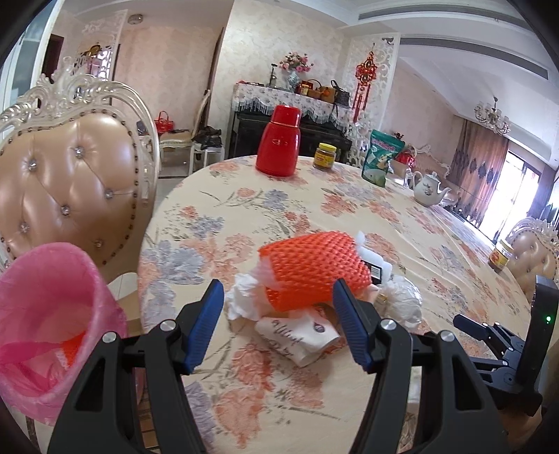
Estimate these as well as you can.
How much farther from the camera is pixel <128, 199> than pixel <360, 332> (mm)? About 357 mm
what is distance of pixel <186, 70> to the camera
Report lengths in mm. About 2729 mm
Which is the more distant of pixel <432, 280> and pixel <320, 323>? Pixel <432, 280>
